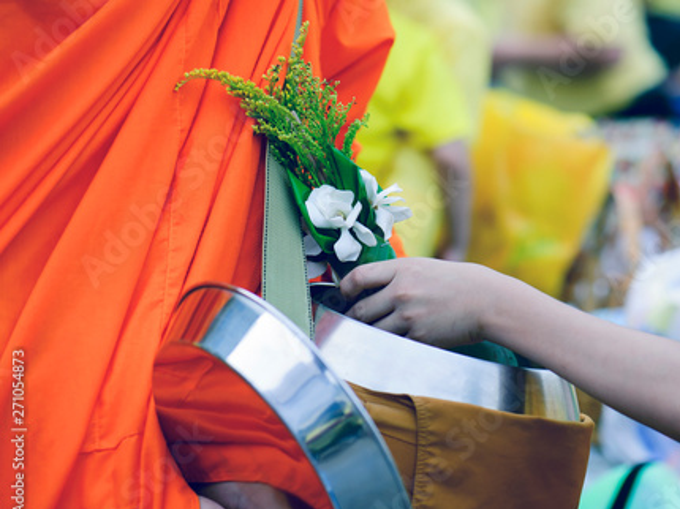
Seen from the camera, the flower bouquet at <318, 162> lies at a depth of 1.001 m.
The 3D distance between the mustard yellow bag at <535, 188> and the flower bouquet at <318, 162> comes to 1.555 m.
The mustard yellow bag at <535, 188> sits 2.513 m from the camera.
